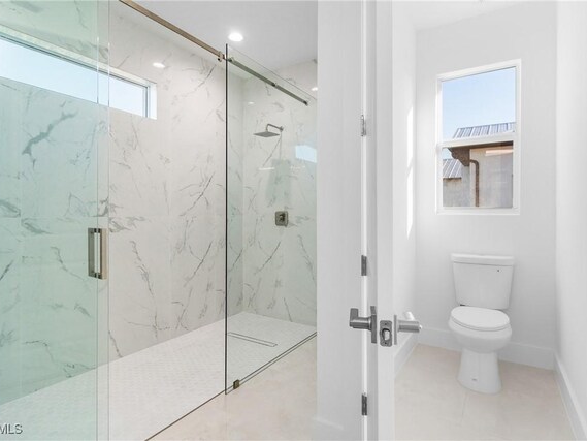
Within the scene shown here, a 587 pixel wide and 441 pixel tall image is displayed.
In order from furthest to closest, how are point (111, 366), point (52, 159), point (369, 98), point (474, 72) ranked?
point (474, 72) → point (111, 366) → point (52, 159) → point (369, 98)

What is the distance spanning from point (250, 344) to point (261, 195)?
111 cm

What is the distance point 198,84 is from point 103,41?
1.66 meters

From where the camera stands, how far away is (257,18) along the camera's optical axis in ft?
7.90

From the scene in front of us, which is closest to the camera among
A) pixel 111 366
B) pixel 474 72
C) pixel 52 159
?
pixel 52 159

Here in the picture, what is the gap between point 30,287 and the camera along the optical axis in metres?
1.27

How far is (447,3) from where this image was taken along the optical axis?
97.5 inches

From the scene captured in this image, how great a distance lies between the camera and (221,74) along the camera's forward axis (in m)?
3.25

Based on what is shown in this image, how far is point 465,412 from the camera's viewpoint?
1.92m

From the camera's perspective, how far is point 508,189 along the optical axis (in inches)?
104

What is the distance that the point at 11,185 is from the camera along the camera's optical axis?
1239 mm

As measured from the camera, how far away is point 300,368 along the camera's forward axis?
93.6 inches

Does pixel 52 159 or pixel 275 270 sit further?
pixel 275 270

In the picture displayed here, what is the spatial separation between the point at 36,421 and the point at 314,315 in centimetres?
177

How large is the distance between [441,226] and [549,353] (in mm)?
1156

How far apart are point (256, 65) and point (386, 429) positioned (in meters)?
2.36

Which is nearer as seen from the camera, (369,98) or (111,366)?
(369,98)

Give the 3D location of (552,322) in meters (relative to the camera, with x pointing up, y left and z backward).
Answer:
(-0.74, -1.88, -2.47)

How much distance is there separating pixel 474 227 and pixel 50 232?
2.79m

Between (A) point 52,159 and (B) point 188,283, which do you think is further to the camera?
(B) point 188,283

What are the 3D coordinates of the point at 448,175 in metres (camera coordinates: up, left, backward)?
(0.38, -1.30, -2.81)

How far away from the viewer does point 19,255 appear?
1.25 m

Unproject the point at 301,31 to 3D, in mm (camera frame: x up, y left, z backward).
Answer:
(1490, -62, -2597)
